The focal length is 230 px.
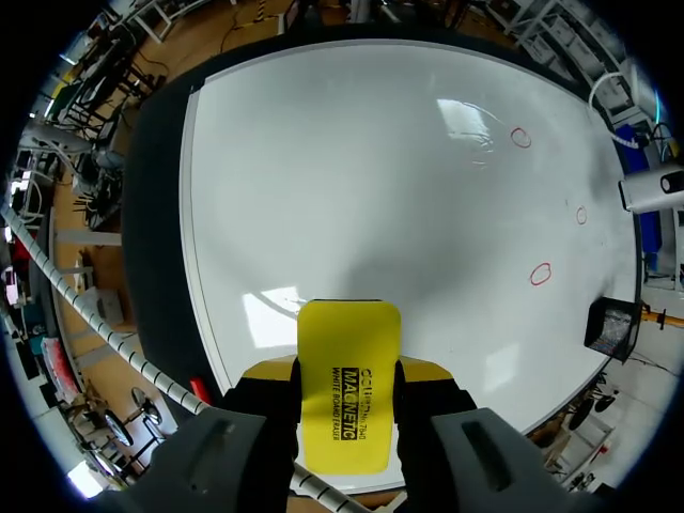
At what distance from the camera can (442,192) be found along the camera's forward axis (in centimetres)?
18.1

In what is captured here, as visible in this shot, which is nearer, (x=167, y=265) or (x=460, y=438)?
(x=460, y=438)

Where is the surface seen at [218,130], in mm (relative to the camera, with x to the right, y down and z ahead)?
(-135, -136, 178)

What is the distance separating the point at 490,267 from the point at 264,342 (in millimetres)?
219

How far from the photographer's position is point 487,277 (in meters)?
0.18

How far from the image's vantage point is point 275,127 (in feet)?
0.58

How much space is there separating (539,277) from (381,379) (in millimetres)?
221

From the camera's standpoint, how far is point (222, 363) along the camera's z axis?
0.18 meters

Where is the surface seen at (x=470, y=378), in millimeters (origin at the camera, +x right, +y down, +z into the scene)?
(127, 121, 184)

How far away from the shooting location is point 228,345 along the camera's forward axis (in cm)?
18.2

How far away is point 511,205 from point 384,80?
0.606ft

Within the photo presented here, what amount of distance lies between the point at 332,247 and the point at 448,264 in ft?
0.33

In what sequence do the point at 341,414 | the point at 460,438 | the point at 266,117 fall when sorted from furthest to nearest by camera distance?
the point at 266,117
the point at 341,414
the point at 460,438

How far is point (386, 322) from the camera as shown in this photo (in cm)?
9.6

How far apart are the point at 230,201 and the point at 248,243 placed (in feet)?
0.14

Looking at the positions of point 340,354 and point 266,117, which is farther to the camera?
point 266,117

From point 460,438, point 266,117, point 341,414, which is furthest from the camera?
point 266,117

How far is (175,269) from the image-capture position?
0.18m

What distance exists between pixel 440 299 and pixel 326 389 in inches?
5.20

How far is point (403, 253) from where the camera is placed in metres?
0.18

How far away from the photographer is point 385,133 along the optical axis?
0.18 m

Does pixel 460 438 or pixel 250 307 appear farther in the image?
pixel 250 307

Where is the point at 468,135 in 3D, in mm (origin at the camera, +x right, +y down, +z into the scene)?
(123, -129, 179)
